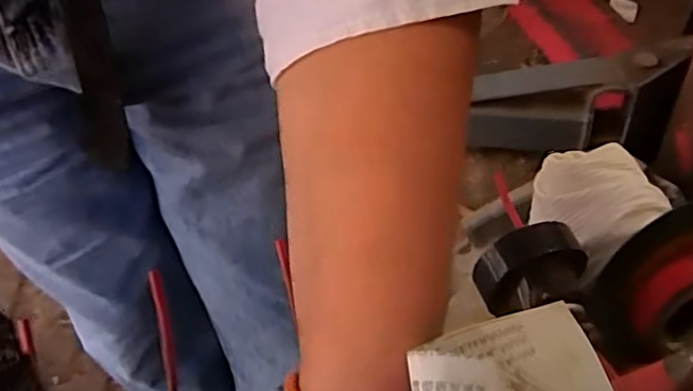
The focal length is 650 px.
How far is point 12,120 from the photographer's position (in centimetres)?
46.0

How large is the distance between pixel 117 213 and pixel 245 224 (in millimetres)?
109

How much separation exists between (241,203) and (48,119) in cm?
14.8

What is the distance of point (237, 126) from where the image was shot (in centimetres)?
47.9

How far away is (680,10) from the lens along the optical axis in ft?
6.06

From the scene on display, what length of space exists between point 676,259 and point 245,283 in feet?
1.17

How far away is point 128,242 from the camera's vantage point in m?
0.57

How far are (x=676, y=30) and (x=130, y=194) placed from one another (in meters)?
1.84

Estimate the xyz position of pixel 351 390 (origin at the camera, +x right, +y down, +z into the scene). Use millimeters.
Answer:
(2, 49, 166)

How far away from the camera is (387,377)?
16.7cm

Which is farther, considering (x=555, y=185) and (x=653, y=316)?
(x=555, y=185)

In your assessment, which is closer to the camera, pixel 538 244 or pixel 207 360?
pixel 538 244

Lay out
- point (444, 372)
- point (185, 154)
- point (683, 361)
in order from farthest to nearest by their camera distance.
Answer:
1. point (185, 154)
2. point (683, 361)
3. point (444, 372)

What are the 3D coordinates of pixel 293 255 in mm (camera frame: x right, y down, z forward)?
(-16, 19, 207)

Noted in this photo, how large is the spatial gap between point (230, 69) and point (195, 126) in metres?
0.05

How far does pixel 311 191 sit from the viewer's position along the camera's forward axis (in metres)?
0.20

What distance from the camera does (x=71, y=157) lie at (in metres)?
0.50

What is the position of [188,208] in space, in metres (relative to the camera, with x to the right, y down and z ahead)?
(-0.124, 0.010, 0.526)

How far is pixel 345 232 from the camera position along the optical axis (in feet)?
0.61

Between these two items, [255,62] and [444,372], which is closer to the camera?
[444,372]

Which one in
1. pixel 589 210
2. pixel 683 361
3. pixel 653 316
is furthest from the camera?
pixel 589 210

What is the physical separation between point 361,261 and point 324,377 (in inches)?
1.25

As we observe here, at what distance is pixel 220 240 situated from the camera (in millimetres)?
535
